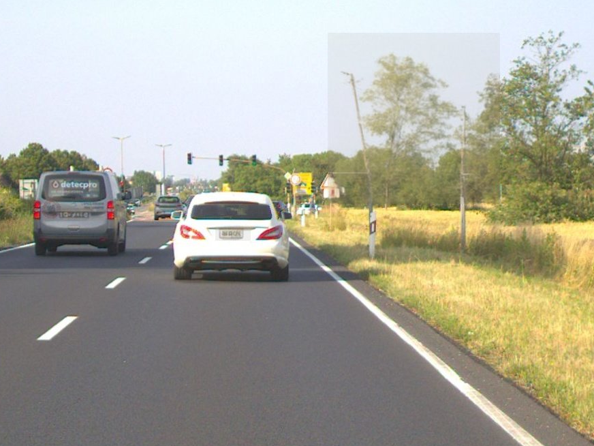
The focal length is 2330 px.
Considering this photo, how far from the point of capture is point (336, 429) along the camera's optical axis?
14.9m

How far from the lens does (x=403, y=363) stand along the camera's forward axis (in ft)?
66.1

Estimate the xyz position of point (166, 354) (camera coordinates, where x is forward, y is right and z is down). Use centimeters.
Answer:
(2090, -117, 117)

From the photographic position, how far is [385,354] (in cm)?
2106

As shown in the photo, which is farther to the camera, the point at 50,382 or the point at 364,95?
the point at 364,95

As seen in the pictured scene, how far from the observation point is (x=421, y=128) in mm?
61233

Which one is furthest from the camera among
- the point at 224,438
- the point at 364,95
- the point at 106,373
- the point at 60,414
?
the point at 364,95

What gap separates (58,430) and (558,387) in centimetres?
460

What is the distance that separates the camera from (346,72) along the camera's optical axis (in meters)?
61.3

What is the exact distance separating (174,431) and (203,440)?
0.67 metres

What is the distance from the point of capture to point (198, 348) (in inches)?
862

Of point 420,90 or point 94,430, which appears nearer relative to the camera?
point 94,430

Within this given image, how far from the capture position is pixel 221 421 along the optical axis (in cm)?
1529

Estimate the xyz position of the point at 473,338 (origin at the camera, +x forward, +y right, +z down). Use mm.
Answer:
(23775, 1796, 1169)

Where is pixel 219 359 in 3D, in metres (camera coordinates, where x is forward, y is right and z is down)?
(20.64, -0.69, 1.19)

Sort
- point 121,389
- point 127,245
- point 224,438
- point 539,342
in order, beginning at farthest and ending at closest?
point 127,245 > point 539,342 > point 121,389 > point 224,438

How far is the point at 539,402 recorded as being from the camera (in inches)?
656

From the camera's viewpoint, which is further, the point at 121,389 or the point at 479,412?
the point at 121,389

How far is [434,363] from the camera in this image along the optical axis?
20.2 meters

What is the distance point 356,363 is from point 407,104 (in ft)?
136

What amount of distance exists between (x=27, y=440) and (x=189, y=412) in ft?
6.16

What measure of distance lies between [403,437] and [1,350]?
7838 mm

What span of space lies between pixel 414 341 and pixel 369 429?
27.6ft
